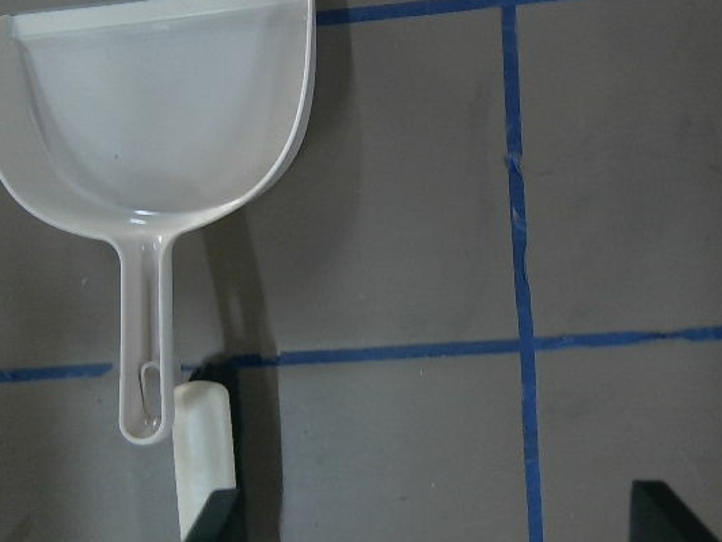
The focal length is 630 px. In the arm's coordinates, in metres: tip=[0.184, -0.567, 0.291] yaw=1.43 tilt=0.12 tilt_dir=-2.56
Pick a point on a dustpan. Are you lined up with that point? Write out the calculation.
Dustpan: at (137, 118)
Spot straight below the gripper: (437, 343)
Offset right in the image ~ -0.212 m
Offset up in the image ~ 0.165 m
Image right, in the arm's axes = (cos(yaw), sin(yaw)) = (cos(1.43), sin(1.43)) = (0.140, 0.990)
Image up, in the arm's axes = (-sin(yaw), cos(yaw)) = (-0.990, 0.140)
Move = offset right * image right + offset up * image up = -0.212 * (0.140, 0.990) + 0.165 * (-0.990, 0.140) = (-0.193, -0.187) m
Goal = tip + move = (0.184, -0.567) + (-0.193, -0.187) = (-0.009, -0.754) m
Distance to move = sqrt((-0.193)**2 + (-0.187)**2) = 0.269 m
Lined up (within 0.02 m)? 0.269 >= 0.02, so no
